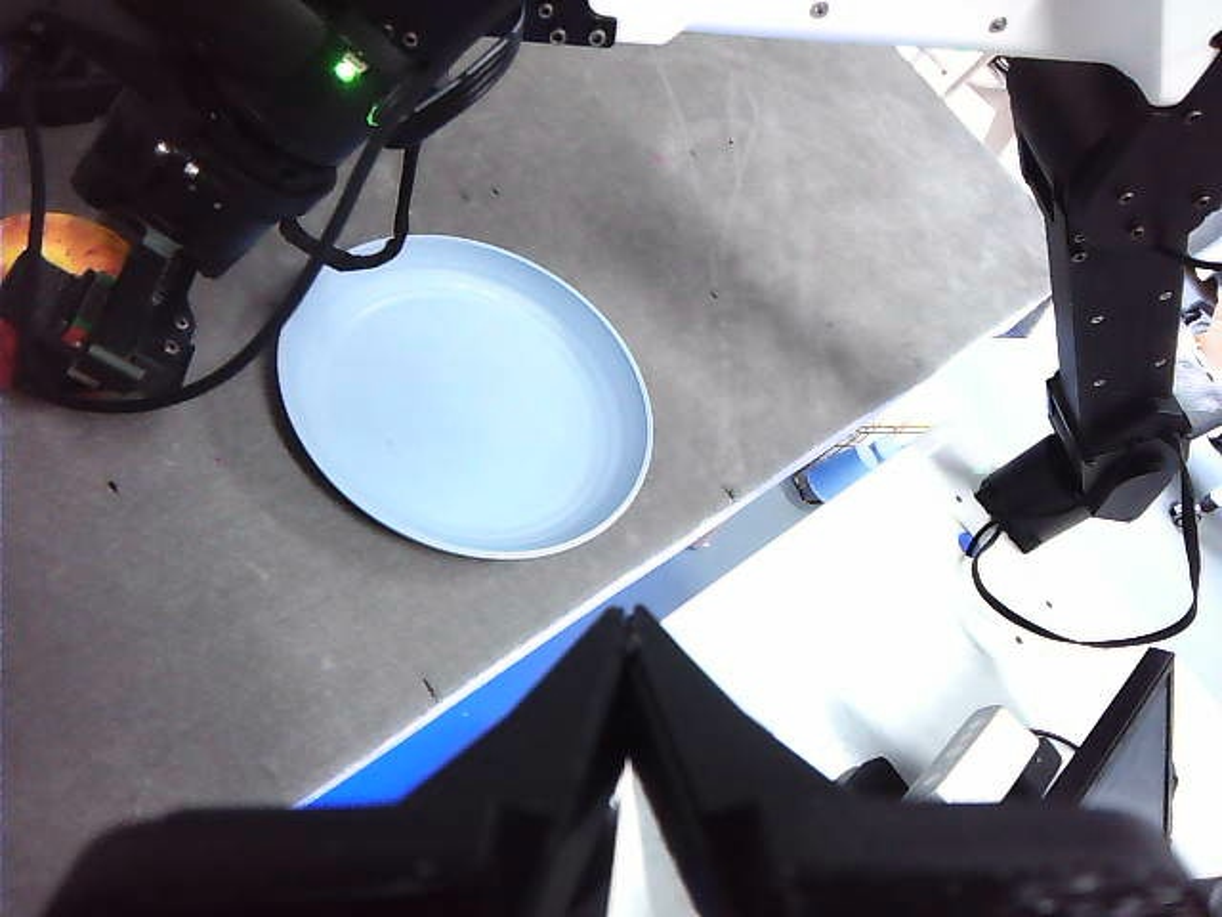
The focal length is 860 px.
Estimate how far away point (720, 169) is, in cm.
67.7
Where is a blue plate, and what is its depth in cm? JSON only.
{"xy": [463, 394], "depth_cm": 46.1}
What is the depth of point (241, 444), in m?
0.397
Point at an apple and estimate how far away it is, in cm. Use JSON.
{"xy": [56, 251], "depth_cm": 34.4}
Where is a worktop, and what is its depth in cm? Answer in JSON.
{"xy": [800, 172], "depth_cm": 72.5}
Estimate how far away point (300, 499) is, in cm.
39.7
